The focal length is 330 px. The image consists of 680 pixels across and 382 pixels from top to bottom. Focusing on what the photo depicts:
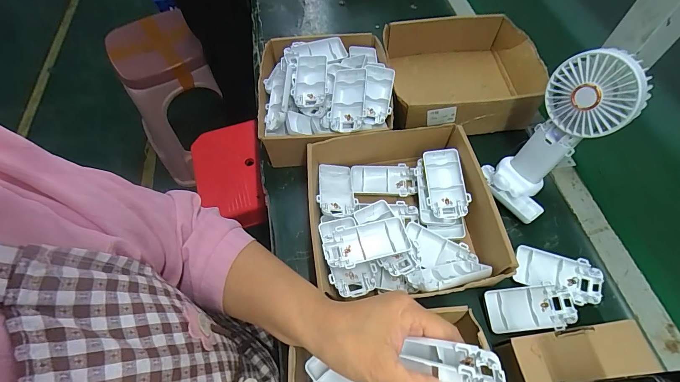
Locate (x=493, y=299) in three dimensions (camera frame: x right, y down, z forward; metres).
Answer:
(0.174, 0.123, 0.379)

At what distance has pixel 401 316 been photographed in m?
0.254

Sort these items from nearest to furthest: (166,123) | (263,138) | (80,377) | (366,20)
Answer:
(80,377), (263,138), (366,20), (166,123)

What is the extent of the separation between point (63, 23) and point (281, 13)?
174.6 cm

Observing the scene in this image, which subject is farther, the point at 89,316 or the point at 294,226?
the point at 294,226

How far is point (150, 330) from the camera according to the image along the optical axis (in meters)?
0.225

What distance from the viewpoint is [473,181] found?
419mm

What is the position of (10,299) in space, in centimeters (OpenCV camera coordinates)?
(-17.0, 5.6, 17.2)

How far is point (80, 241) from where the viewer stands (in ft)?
0.684

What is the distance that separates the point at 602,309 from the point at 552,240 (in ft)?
0.295

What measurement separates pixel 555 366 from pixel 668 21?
332 mm

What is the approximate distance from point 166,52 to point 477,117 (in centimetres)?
106.4

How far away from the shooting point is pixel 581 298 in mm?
383

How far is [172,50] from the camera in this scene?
110.9 cm

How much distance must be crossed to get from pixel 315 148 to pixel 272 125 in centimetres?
7.4

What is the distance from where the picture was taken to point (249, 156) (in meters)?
0.861

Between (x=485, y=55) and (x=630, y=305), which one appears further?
(x=485, y=55)

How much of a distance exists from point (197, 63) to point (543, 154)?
1055 millimetres

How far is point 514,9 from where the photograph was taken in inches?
46.24

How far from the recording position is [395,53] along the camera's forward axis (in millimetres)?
590

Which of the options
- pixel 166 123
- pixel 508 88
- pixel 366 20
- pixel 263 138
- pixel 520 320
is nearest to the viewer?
pixel 520 320

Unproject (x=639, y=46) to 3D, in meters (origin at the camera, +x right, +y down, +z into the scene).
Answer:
(0.293, -0.141, 0.327)

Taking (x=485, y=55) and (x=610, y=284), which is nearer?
(x=610, y=284)
